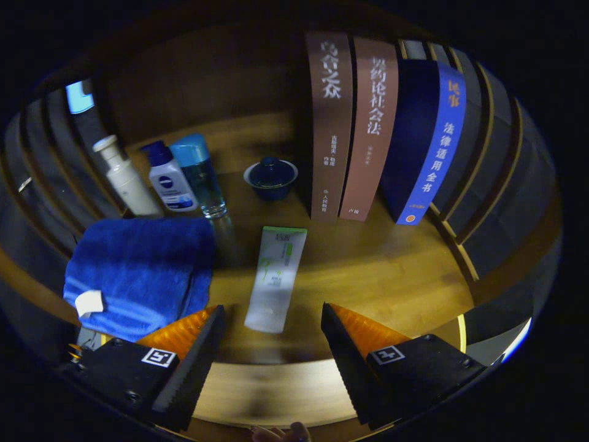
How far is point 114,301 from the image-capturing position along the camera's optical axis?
0.119 m

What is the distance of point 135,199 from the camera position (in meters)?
0.220

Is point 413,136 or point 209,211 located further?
point 209,211

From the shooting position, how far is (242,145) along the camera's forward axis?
32.4 cm

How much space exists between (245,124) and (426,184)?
28.8 centimetres

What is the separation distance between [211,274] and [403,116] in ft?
1.067

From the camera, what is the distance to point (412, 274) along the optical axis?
8.17 inches

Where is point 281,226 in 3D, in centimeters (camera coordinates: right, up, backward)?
(-1.7, -0.9, -26.8)

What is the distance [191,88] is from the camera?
8.53 inches

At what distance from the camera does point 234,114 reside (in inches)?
10.75

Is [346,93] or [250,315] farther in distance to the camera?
[250,315]

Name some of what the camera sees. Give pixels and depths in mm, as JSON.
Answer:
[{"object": "blue towel", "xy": [141, 274], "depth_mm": 142}, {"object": "countertop", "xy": [392, 276], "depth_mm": 208}, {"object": "white tube", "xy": [276, 279], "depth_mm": 211}, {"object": "small bowl", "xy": [270, 177], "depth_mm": 264}]

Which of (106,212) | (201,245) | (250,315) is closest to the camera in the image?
(250,315)

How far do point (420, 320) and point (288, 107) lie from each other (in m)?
0.380

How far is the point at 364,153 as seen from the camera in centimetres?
18.9

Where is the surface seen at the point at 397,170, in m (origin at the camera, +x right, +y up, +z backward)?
(0.144, 0.081, -0.245)

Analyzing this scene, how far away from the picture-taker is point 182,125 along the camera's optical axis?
26.8 centimetres

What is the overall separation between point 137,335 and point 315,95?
298 mm
